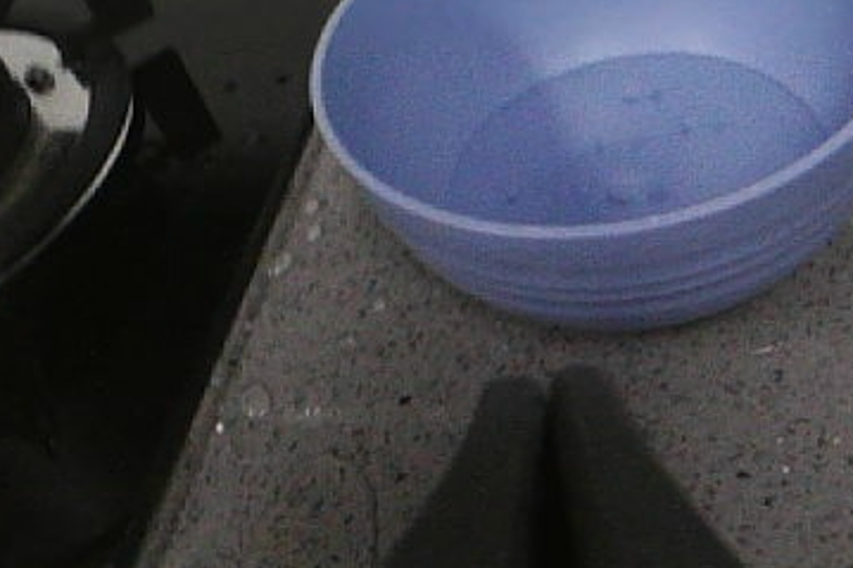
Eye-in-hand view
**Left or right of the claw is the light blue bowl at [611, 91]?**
Pretty sure it's right.

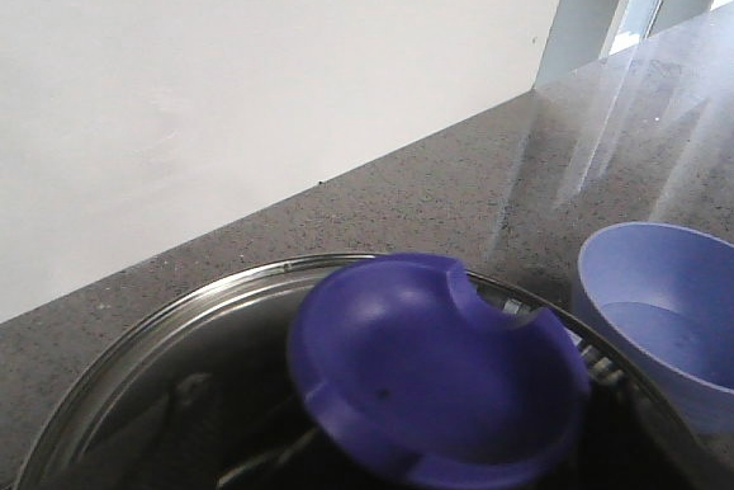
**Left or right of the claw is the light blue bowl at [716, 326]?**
Pretty sure it's right.

